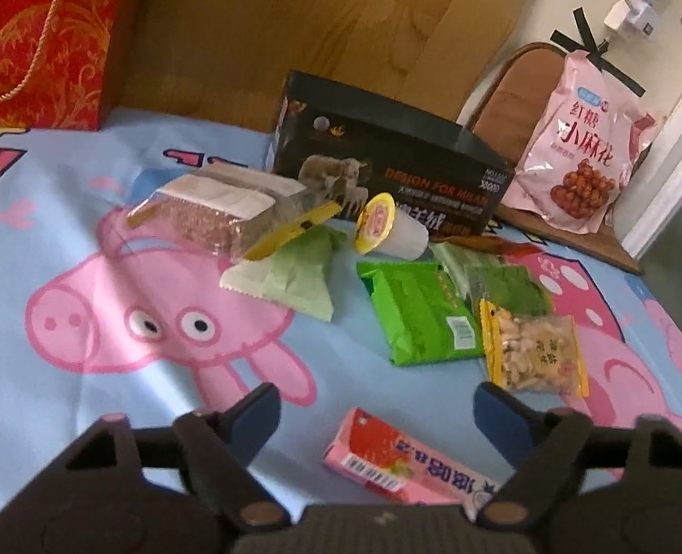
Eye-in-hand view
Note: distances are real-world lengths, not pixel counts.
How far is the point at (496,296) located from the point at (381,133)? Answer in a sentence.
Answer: A straight line from the point at (496,296) to the point at (381,133) would be 0.147 m long.
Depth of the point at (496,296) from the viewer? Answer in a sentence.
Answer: Measured from the camera, the point at (496,296) is 0.270 m away.
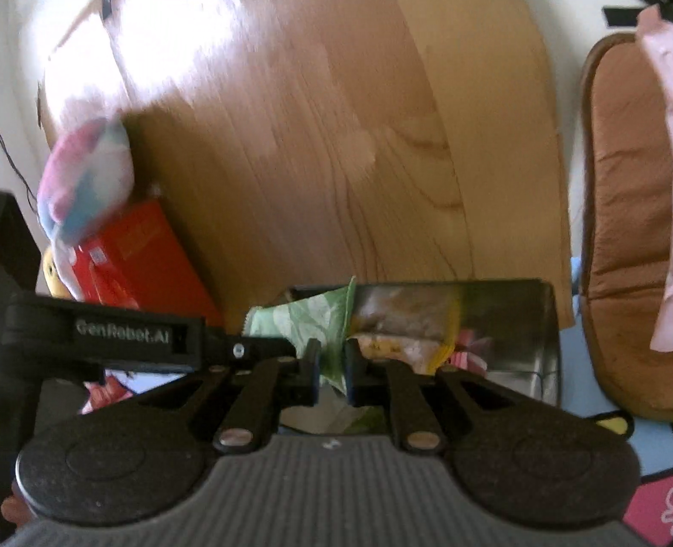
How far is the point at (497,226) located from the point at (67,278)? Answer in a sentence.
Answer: A straight line from the point at (497,226) to the point at (67,278) would be 0.432 m long.
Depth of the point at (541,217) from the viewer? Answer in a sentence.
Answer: Measured from the camera, the point at (541,217) is 0.220 m away.
